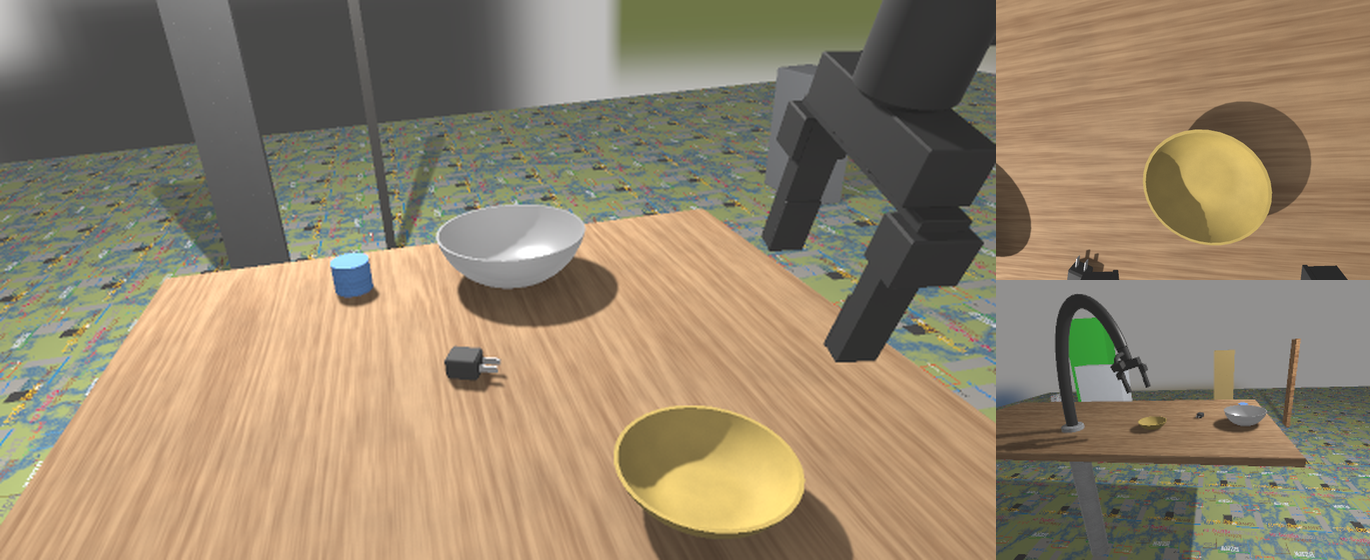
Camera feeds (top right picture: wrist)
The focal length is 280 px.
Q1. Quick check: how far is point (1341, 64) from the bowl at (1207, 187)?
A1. Best guess: 16.5 cm.

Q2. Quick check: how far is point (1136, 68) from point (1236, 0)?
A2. Best guess: 10.8 cm.

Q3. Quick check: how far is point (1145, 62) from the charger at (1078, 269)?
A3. Best guess: 28.8 cm.

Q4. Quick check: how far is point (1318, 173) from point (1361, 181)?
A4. Best guess: 3.6 cm.

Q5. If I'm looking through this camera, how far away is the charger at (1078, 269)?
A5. About 36.7 cm.

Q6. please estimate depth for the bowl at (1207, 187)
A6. About 28.8 cm from the camera.

